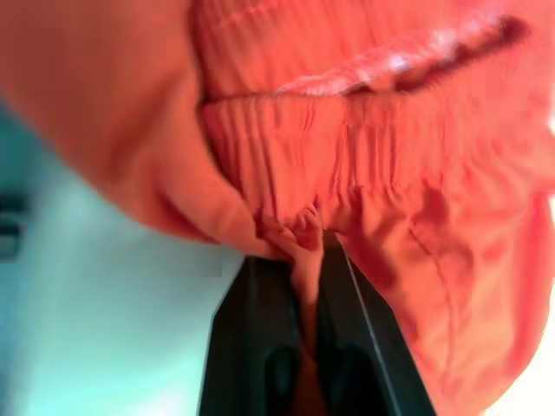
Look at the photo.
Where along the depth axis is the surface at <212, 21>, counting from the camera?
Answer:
~2.6 in.
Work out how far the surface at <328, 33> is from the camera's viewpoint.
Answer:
~2.9 in.
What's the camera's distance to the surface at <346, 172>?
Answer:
~3.3 in.
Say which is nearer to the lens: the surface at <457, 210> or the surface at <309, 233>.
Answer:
The surface at <309, 233>.
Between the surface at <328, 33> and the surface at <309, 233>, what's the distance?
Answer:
~1.7 in.
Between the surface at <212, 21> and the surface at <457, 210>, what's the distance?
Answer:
~3.3 in.
